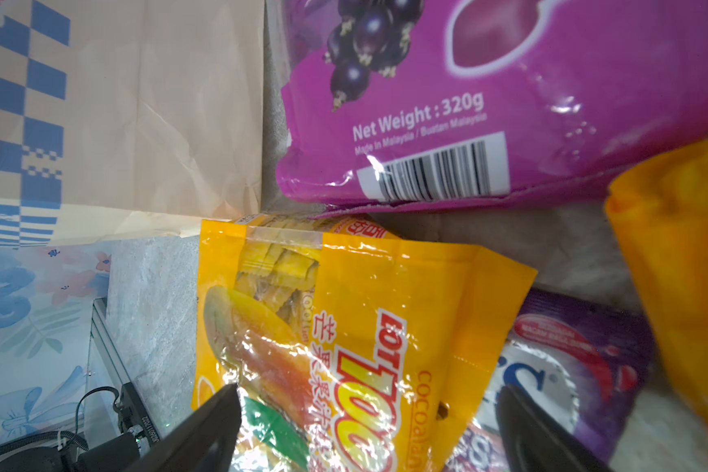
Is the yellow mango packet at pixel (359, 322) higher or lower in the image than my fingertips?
higher
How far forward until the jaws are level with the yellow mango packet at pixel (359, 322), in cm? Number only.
2.0
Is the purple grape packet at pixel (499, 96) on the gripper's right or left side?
right
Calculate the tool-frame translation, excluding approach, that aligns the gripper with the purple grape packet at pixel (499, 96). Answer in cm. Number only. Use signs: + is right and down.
[3.4, -8.8]
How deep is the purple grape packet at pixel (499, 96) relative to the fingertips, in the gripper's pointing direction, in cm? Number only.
2.3
